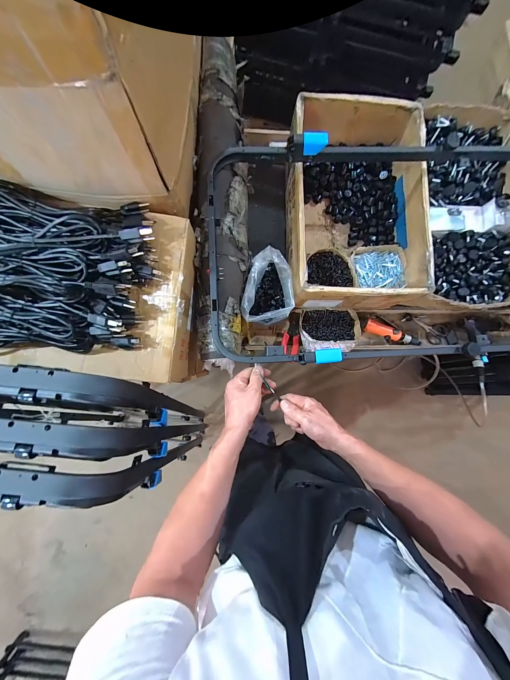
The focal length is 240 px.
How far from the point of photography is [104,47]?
0.257m

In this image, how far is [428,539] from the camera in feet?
1.193

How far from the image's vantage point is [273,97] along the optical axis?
1.560 metres

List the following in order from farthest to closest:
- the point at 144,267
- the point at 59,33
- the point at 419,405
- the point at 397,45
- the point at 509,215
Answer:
the point at 419,405
the point at 397,45
the point at 509,215
the point at 144,267
the point at 59,33

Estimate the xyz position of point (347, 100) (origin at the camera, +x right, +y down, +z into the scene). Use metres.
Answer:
(0.242, -0.626, 0.626)

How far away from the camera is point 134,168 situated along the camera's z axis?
40.8cm

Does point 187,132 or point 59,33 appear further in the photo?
point 187,132

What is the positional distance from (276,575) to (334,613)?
0.191 feet

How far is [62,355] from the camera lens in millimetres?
461

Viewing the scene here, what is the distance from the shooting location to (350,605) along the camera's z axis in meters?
0.243

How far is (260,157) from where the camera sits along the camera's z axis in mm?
555

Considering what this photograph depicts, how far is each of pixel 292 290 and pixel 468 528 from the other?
52.4cm

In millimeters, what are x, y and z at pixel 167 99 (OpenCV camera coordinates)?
(-146, -401, 400)

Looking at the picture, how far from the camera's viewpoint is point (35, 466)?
0.350 m

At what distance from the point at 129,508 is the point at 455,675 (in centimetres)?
168.0

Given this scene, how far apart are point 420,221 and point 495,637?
76.1 centimetres

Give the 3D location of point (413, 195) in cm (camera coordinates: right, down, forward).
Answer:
(44.5, -40.8, 67.6)

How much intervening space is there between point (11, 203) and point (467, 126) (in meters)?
1.220

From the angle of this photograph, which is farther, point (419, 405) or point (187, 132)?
point (419, 405)

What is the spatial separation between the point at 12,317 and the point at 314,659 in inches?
23.10

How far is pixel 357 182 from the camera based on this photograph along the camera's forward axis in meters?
0.750

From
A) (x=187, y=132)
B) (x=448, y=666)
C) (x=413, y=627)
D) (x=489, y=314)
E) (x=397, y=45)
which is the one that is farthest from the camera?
(x=397, y=45)

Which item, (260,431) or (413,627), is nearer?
(413,627)
